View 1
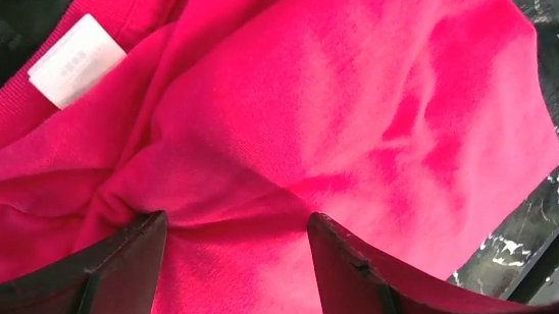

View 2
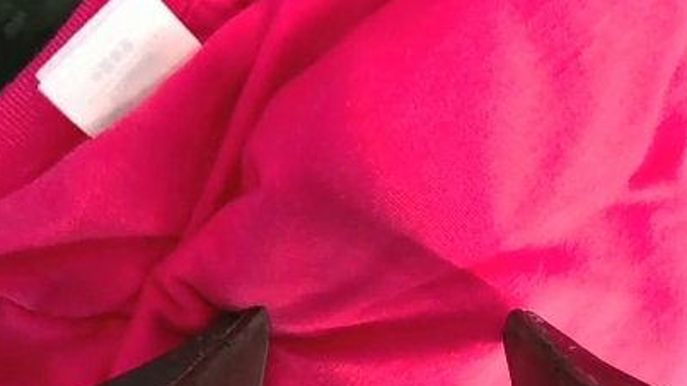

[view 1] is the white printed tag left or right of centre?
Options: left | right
left

